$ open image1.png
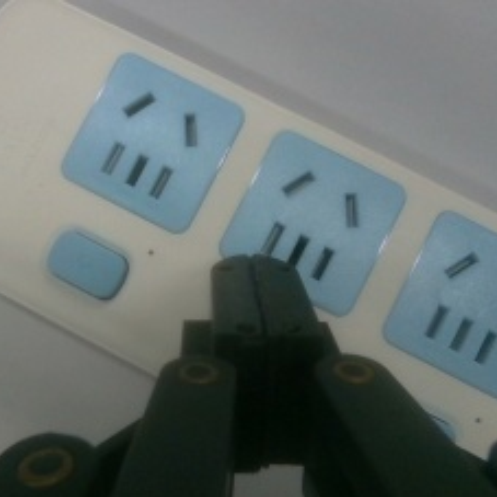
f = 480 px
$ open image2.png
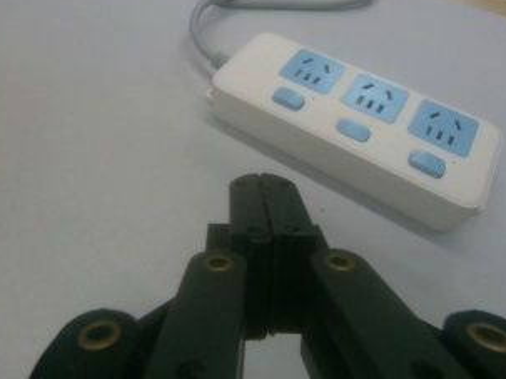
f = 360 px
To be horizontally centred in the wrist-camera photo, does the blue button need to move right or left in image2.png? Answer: Left.
